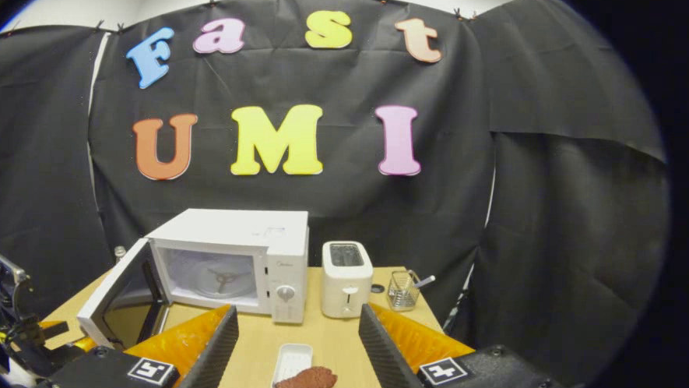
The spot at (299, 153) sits 93.9 centimetres from the camera.
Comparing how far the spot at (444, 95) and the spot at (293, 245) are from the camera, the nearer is the spot at (293, 245).
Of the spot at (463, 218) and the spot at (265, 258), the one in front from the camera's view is the spot at (265, 258).
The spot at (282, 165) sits 93.9 centimetres from the camera.
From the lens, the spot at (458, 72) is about 90.6 centimetres away.
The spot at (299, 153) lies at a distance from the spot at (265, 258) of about 55.0 centimetres.
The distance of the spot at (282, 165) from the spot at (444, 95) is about 76.3 centimetres.
